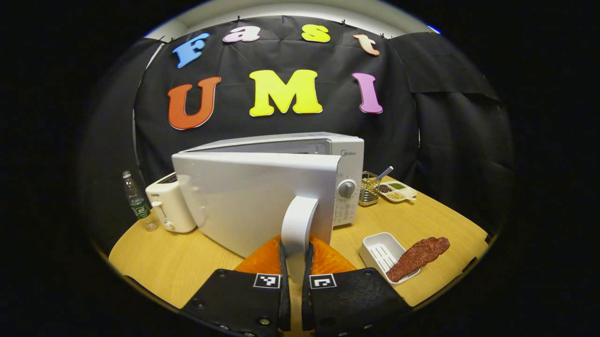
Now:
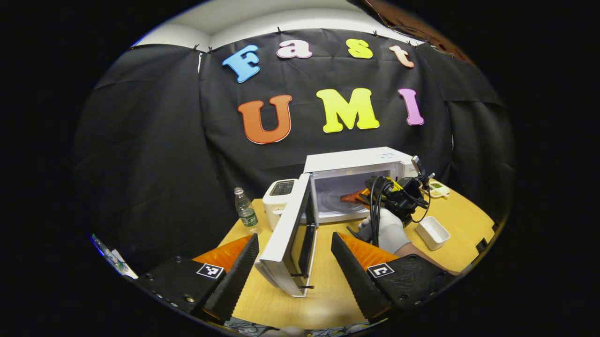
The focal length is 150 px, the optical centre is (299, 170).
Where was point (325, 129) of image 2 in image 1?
[252, 112]
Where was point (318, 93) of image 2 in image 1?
[251, 74]
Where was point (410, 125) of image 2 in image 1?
[364, 112]
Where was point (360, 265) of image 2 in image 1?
on the gripper
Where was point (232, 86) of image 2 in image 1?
[171, 72]
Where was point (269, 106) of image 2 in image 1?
[196, 89]
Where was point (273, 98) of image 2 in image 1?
[202, 80]
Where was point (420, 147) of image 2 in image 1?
[377, 141]
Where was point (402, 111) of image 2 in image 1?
[354, 97]
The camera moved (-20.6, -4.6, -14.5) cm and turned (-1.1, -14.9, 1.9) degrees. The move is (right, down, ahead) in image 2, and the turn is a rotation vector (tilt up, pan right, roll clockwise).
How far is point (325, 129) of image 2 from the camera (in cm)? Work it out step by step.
Match in image 1: (252, 112)
Lens distortion: too large to triangulate
Depth ≈ 78.6 cm
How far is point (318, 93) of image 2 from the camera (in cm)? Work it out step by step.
Match in image 1: (251, 74)
Lens distortion: too large to triangulate
Depth ≈ 73.4 cm
